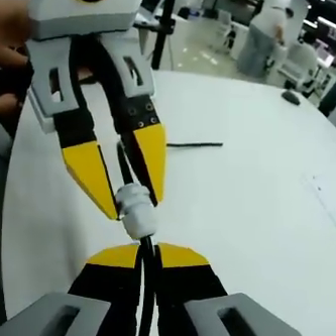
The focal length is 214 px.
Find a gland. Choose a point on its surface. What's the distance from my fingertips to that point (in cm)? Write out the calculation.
Where the fingertips would meet: pixel (146, 237), depth: about 12.5 cm
Gland: pixel (137, 211), depth: about 11.3 cm
Forward = object depth - fingertip depth = 11.3 - 12.5 = -1.2 cm
Right of the fingertips: about -0.5 cm
Down from the fingertips: about -2.2 cm
Straight-line distance = sqrt(forward^2 + right^2 + down^2) = sqrt((-1.2)^2 + (-0.5)^2 + (-2.2)^2) = 2.6 cm
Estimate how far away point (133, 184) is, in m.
0.124
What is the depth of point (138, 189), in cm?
12.1
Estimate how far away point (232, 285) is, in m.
0.199
